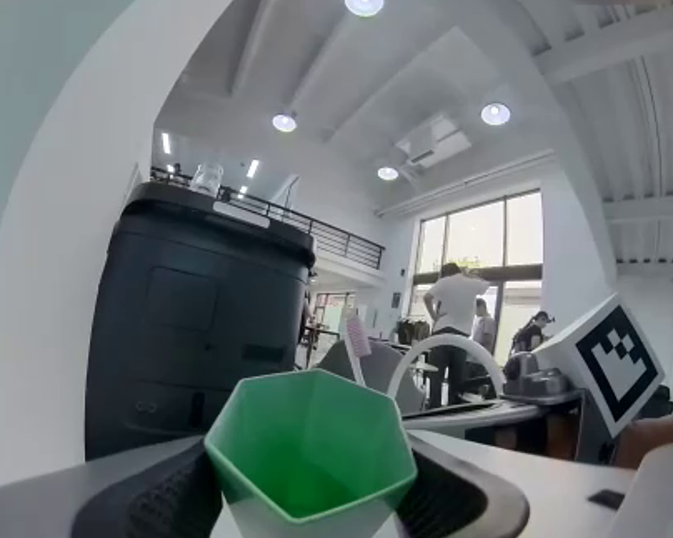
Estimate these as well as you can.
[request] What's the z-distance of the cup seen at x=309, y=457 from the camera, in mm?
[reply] 105
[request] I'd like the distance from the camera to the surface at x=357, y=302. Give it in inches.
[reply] 293
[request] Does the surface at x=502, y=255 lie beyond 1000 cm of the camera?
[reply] Nope
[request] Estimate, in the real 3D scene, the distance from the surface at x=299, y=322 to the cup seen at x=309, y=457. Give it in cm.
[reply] 59
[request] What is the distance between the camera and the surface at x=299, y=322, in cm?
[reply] 69
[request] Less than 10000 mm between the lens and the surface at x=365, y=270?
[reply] Yep
